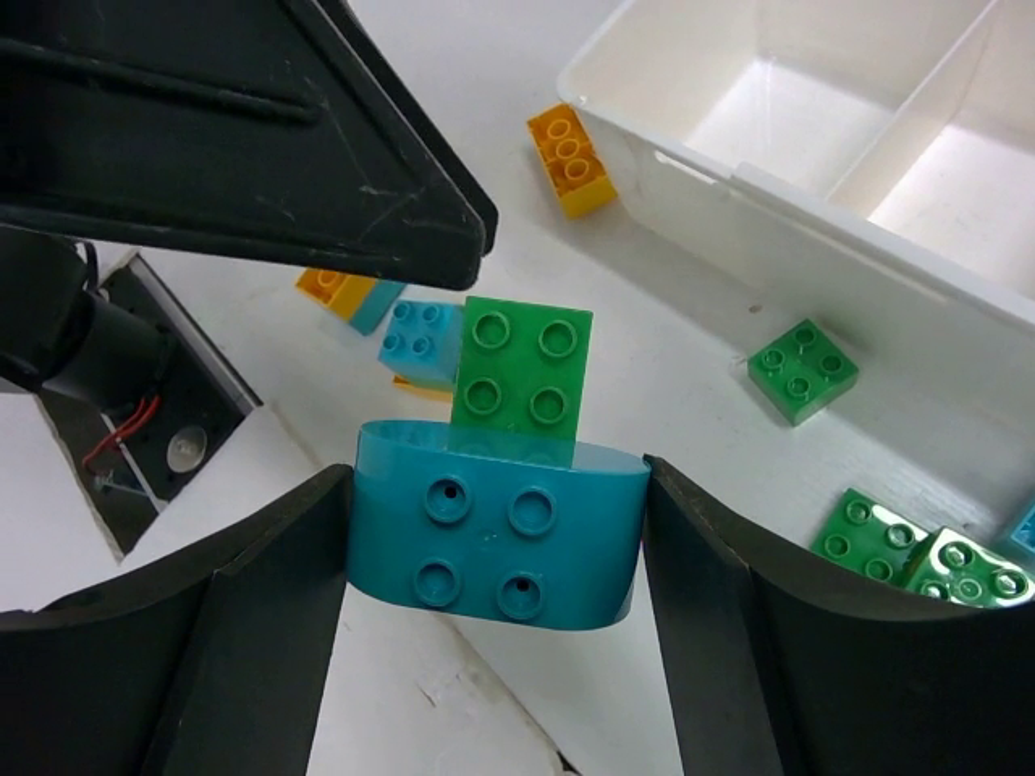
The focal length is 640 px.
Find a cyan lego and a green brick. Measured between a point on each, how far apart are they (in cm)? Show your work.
Cyan lego: at (473, 524), depth ~ 11.5 cm
Green brick: at (523, 351), depth ~ 15.5 cm
Gap across the image ~ 3.5 cm
Depth gap = 15.5 - 11.5 = 4.0 cm
Straight-line distance = sqrt(gap across the image**2 + depth gap**2) = sqrt(3.5**2 + 4.0**2) = 5.3 cm
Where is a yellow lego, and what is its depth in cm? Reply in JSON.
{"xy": [576, 173], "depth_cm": 34.6}
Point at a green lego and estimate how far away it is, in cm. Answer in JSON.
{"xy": [864, 537], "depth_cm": 24.4}
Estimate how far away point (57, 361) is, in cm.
35.1
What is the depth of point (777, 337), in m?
0.293
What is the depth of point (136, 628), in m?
0.064
